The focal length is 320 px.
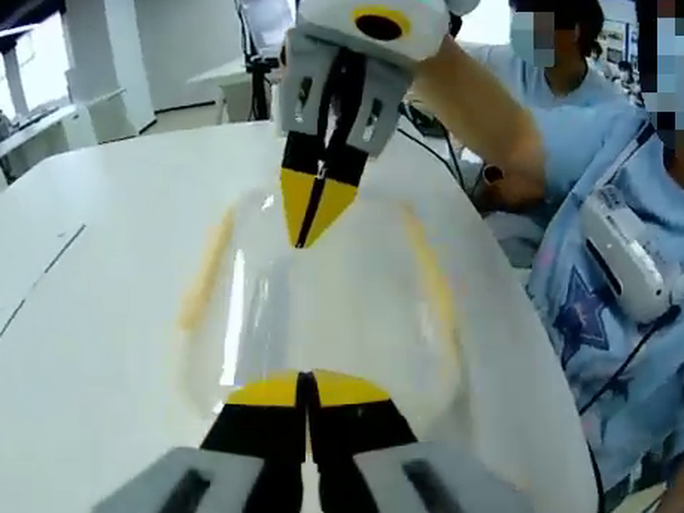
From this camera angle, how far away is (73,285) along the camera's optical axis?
268 millimetres

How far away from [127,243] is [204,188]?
0.153 meters

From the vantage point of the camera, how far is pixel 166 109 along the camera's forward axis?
3.864 meters

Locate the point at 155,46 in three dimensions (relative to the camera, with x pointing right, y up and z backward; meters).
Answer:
(-2.637, 3.013, -3.200)

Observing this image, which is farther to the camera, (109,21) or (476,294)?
(109,21)

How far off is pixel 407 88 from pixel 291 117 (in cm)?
7.3

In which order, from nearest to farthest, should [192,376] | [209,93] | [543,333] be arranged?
[192,376] → [543,333] → [209,93]

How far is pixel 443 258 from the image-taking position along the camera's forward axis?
31.1cm

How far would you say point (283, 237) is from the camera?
34.1 cm

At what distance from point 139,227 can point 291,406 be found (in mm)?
385

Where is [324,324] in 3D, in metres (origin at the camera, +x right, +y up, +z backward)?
(-0.014, -0.055, -0.253)

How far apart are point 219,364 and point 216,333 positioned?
0.032 m

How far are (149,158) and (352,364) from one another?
0.606 meters

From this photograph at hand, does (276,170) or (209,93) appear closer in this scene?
(276,170)

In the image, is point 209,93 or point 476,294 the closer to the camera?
point 476,294

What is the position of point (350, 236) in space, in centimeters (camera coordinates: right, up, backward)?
(1.0, 2.2, -34.1)

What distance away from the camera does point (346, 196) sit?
0.184 m

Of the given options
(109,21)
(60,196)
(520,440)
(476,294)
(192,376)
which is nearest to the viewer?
(520,440)

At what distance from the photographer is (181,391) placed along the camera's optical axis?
0.644 ft

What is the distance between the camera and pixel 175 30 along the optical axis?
3.114m

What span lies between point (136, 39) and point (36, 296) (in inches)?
176.96

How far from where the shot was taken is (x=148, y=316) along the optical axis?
0.248 m

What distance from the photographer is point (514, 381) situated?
0.663ft
